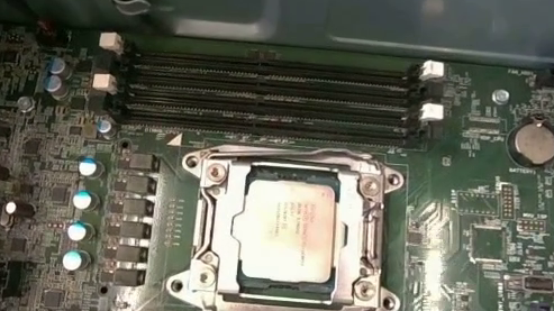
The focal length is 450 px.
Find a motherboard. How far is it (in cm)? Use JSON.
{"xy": [481, 223], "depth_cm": 20.6}
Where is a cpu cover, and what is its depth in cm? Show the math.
Pixel: (371, 223)
Edges: (195, 228), (382, 237)
Apparent size = √((382 - 195)² + (237 - 228)²) = 187 px
True size ≈ 8.3 cm
Distance = focal length × true size / apparent size = 450 × 8.3 / 187 = 20.0 cm
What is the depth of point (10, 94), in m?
0.211
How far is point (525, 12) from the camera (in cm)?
18.1
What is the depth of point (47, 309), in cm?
19.3
